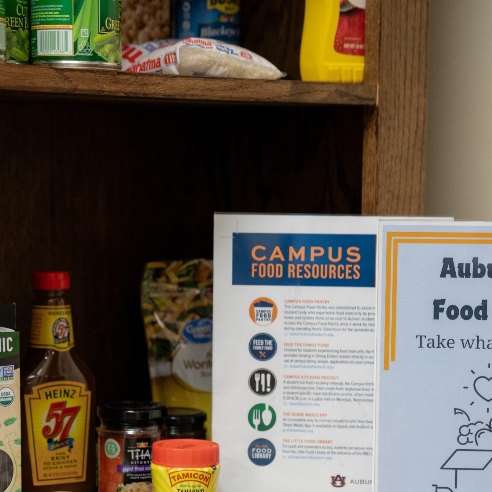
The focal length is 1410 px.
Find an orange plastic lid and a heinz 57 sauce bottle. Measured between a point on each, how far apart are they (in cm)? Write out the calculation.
Orange plastic lid: pixel (186, 453), depth: about 120.8 cm
Heinz 57 sauce bottle: pixel (57, 396), depth: about 127.8 cm
Offset across the image: about 12.7 cm
Depth offset = 127.8 - 120.8 = 7.0 cm
Total distance = sqrt(offset across the image^2 + depth offset^2) = sqrt(12.7^2 + 7.0^2) = 14.5 cm
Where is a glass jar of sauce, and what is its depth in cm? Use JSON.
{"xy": [128, 449], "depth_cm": 126.6}
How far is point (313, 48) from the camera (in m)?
1.273
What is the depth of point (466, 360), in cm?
116.4
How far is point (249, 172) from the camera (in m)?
1.497
